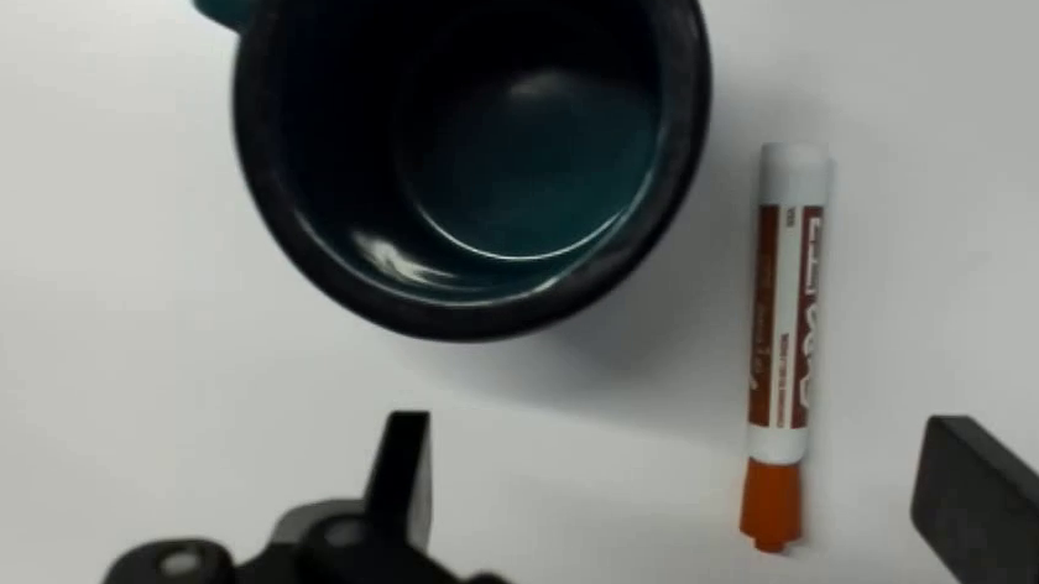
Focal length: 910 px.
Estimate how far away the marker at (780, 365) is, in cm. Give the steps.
Actual size: about 12.1 cm
Edges: (767, 552), (797, 146)
Size in pixels = sqrt((797 - 767)^2 + (552 - 146)^2) = 407 px
Distance = focal length * actual size / size in pixels = 910 * 12.1 / 407 = 27.1 cm
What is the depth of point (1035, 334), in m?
0.261
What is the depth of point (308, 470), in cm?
30.8
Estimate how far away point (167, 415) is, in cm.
31.4
